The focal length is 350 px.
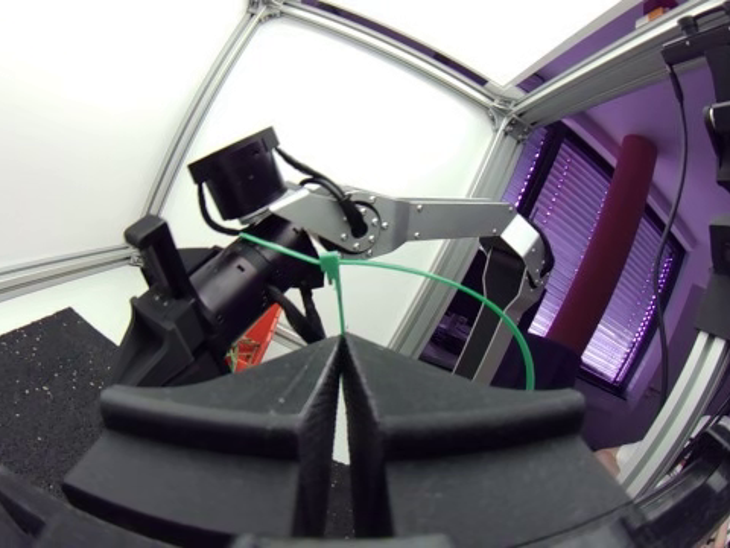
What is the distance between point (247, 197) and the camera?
0.221 meters

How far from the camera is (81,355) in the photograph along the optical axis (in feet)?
1.157

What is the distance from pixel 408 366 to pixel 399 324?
2.629 ft

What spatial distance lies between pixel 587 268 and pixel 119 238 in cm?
257.9

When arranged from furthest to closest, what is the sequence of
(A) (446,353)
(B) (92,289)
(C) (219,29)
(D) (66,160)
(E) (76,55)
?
(A) (446,353) > (C) (219,29) > (B) (92,289) > (D) (66,160) > (E) (76,55)

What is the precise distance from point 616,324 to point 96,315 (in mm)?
3755

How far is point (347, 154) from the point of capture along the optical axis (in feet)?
2.554

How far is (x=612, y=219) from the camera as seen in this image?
2.013 metres

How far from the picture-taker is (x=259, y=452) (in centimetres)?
3.7

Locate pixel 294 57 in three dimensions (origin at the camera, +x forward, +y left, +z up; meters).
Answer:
(0.722, 0.170, 0.537)

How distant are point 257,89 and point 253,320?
724 millimetres

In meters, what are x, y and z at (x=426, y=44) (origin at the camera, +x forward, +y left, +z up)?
(0.669, -0.154, 0.529)

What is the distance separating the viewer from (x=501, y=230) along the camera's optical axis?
0.330 meters

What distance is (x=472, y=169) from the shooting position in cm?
79.9

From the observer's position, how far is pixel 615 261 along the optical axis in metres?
1.963

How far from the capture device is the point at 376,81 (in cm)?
74.6

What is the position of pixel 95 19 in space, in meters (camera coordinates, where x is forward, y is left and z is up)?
(0.278, 0.391, 0.367)

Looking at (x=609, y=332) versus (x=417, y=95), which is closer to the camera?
(x=417, y=95)

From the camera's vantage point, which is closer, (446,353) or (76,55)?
(76,55)

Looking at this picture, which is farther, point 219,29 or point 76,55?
point 219,29

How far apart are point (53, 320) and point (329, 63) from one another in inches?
31.57

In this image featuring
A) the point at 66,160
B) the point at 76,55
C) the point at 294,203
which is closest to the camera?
the point at 294,203

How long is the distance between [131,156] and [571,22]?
2.901ft
